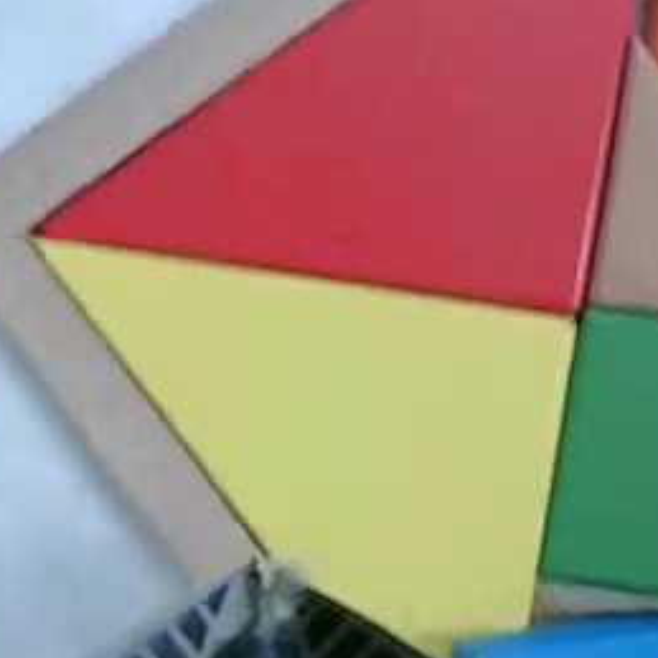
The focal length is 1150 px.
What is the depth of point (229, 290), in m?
0.13
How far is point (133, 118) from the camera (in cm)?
13.5
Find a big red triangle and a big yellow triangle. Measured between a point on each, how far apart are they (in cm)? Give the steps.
Big red triangle: at (417, 146), depth: about 13.3 cm
Big yellow triangle: at (372, 425), depth: about 13.5 cm
Offset in the image plane: about 3.3 cm
Depth offset = 13.5 - 13.3 = 0.2 cm
Straight-line distance = sqrt(offset in the image plane^2 + depth offset^2) = sqrt(3.3^2 + 0.2^2) = 3.3 cm
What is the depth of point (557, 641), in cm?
13.5
